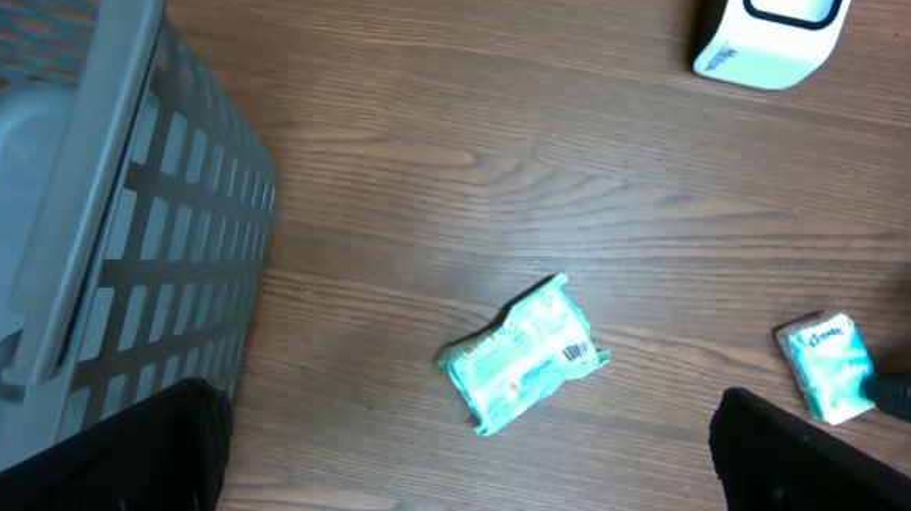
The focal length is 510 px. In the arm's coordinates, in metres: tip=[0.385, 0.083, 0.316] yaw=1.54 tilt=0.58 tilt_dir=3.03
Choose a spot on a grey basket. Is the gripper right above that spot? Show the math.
Grey basket: pixel (109, 261)
Where the gripper would land: (446, 318)
Gap right in the picture ≈ -0.118 m
Gap up in the picture ≈ 0.031 m
Picture right, in the arm's axes = (cos(yaw), sin(yaw)) = (cos(1.54), sin(1.54)) = (0.031, 1.000)
Picture up, in the arm's axes = (-sin(yaw), cos(yaw)) = (-1.000, 0.031)
Move = gap right × picture right + gap up × picture up = -0.118 × (0.031, 1.000) + 0.031 × (-1.000, 0.031) = (-0.035, -0.117) m
Target = tip + move = (0.385, 0.083) + (-0.035, -0.117) = (0.350, -0.034) m
Length of the move = √((-0.035)² + (-0.117)²) = 0.122 m
Lined up (within 0.02 m)? 0.122 ≥ 0.02, so no
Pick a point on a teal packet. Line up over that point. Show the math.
Teal packet: pixel (507, 367)
Where the gripper would land: (446, 318)
Gap right in the picture ≈ 0.046 m
Gap up in the picture ≈ -0.035 m
Picture right, in the arm's axes = (cos(yaw), sin(yaw)) = (cos(1.54), sin(1.54)) = (0.031, 1.000)
Picture up, in the arm's axes = (-sin(yaw), cos(yaw)) = (-1.000, 0.031)
Move = gap right × picture right + gap up × picture up = 0.046 × (0.031, 1.000) + (-0.035) × (-1.000, 0.031) = (0.036, 0.045) m
Target = tip + move = (0.385, 0.083) + (0.036, 0.045) = (0.421, 0.128) m
Length of the move = √(0.036² + 0.045²) = 0.058 m
Lined up before the move (within 0.02 m)? 0.058 ≥ 0.02, so no
